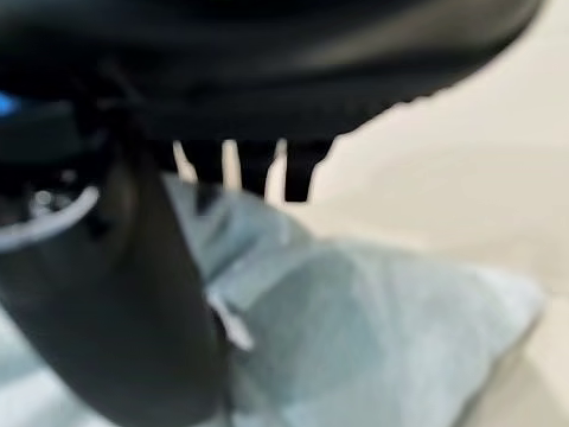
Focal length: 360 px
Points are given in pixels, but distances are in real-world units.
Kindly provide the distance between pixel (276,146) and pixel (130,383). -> 2.8 in
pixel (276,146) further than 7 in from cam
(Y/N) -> N
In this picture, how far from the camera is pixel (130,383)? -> 3.2 in
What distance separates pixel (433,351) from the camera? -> 5.3 in
